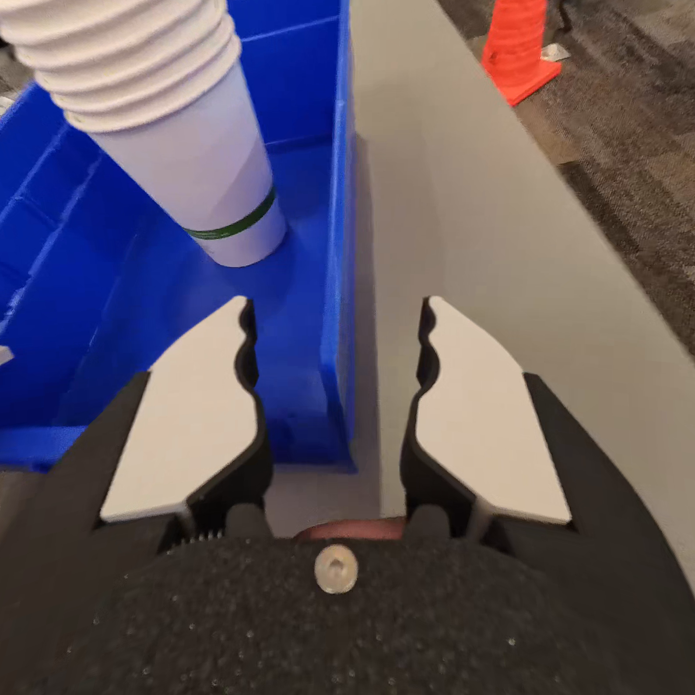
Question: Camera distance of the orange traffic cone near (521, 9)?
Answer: Roughly 116.5 cm

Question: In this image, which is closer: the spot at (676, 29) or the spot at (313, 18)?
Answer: The spot at (313, 18)

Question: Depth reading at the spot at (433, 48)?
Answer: Roughly 32.9 cm

